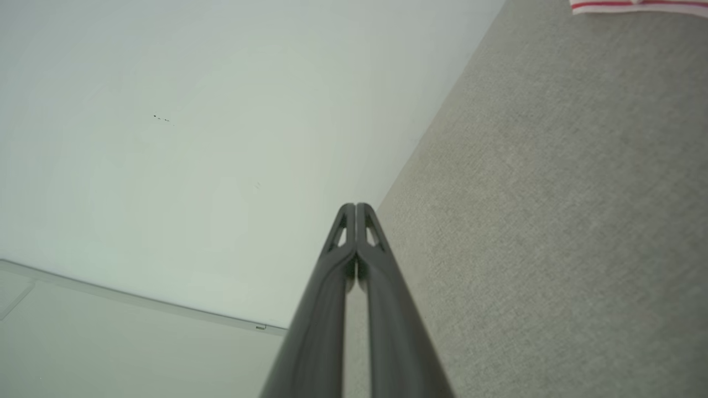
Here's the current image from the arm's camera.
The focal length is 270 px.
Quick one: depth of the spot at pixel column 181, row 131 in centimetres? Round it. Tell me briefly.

Somewhere near 63cm.

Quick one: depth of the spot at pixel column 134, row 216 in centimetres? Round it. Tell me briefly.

Somewhere near 77cm.

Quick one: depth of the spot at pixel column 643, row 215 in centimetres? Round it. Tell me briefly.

Somewhere near 13cm.

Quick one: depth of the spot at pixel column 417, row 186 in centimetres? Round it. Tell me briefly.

Somewhere near 36cm.

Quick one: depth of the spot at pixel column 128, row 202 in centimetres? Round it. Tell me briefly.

Somewhere near 75cm.

